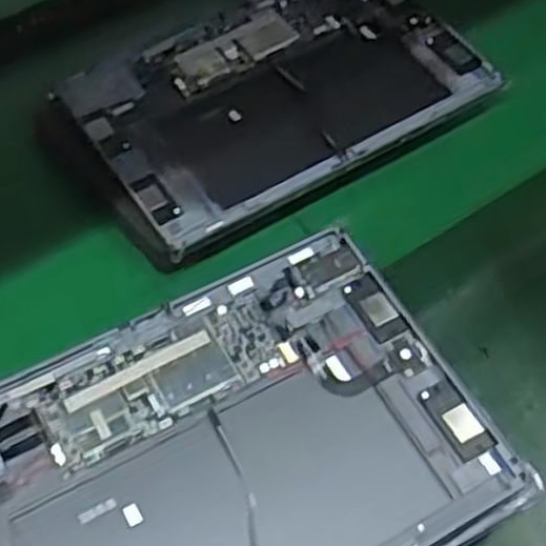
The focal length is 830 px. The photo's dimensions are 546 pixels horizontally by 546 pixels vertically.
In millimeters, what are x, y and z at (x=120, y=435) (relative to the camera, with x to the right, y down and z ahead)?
(-71, 75, 383)

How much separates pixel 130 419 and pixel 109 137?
0.22m

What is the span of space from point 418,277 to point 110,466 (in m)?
0.22

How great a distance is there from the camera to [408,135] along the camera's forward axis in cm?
54.2

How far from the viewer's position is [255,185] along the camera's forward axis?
0.52 m

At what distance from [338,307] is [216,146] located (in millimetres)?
169

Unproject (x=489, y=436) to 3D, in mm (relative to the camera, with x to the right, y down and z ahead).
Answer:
(103, 77, 386)

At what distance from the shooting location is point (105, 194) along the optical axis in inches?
20.57

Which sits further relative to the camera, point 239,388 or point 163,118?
point 163,118

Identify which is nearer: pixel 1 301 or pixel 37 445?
pixel 37 445

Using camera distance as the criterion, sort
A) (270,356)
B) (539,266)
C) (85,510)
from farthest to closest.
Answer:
(539,266) → (270,356) → (85,510)

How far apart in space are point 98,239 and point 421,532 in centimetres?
27.1

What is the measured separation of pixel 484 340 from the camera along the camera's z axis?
47.8 centimetres

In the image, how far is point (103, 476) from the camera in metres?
0.37

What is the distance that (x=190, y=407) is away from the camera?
1.289 feet

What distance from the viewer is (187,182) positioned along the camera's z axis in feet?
1.71

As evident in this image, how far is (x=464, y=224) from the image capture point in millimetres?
513

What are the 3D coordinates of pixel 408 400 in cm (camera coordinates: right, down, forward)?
(6.6, 6.2, 39.9)

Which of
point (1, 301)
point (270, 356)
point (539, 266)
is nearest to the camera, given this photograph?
point (270, 356)

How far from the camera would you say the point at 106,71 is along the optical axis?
572 millimetres

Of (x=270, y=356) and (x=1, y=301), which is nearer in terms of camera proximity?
(x=270, y=356)

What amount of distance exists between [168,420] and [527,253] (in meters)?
0.32

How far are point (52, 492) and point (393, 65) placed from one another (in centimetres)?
36.4
